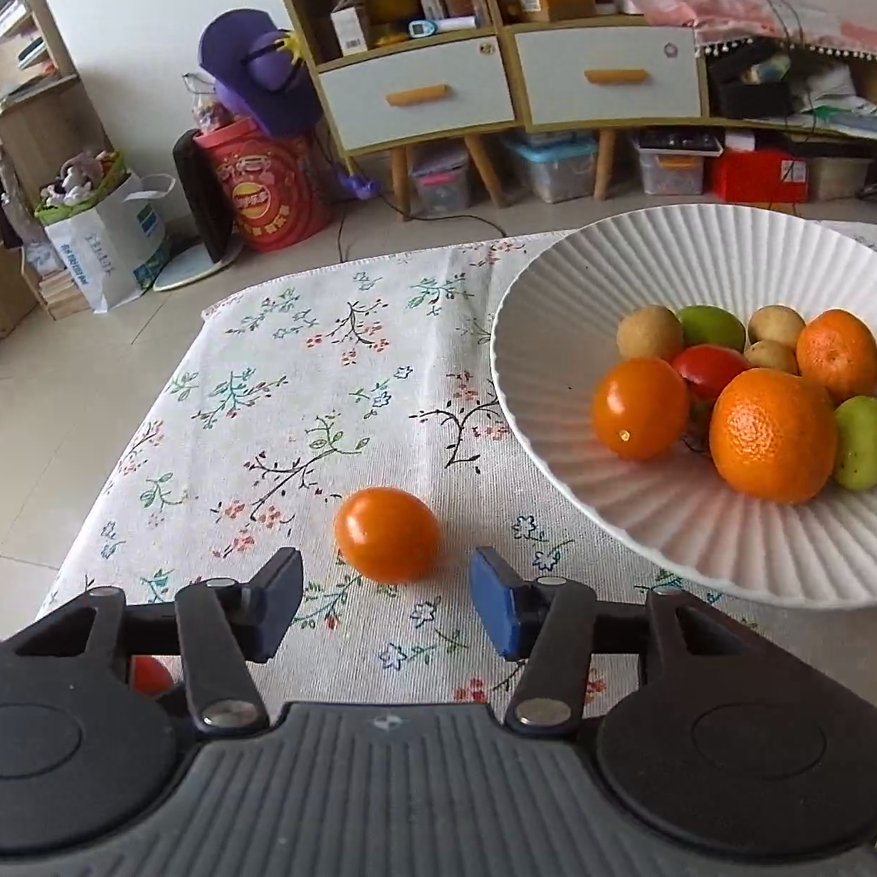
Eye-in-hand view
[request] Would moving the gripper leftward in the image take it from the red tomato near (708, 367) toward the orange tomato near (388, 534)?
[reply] yes
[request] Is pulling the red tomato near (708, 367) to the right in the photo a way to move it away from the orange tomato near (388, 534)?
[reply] yes
